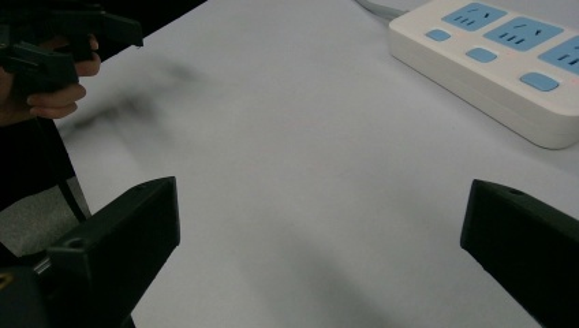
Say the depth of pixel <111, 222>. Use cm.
approximately 6.6 centimetres
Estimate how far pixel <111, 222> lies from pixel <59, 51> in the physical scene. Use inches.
approximately 13.1 inches
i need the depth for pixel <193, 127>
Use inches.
approximately 11.8 inches
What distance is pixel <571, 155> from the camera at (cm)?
approximately 16.9 centimetres
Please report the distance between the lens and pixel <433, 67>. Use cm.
approximately 23.2 centimetres
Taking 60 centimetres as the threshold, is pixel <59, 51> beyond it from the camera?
nope
